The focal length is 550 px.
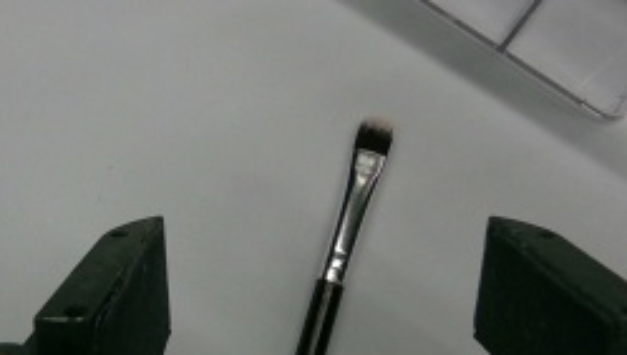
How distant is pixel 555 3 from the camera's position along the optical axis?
184 millimetres

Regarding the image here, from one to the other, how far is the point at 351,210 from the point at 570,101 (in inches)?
3.16

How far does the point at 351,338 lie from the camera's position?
141mm

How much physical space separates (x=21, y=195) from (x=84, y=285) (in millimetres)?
89

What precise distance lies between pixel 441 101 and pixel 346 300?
0.069m

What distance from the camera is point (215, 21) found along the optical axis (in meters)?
0.173

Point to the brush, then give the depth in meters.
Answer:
(336, 298), 0.144 meters

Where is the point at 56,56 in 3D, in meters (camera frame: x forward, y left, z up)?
(0.161, 0.077, 0.036)

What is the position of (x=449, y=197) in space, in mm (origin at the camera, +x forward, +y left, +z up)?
(161, -39, -6)

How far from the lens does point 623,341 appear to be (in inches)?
2.64

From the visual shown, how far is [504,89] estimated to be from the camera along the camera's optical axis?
0.177 m

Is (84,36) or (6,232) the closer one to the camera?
(6,232)

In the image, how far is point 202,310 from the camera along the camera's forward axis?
139 mm

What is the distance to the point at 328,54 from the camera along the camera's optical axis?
17.4 centimetres

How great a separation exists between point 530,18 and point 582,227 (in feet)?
0.220

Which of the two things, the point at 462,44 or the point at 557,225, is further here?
the point at 462,44

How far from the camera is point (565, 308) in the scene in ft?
0.253
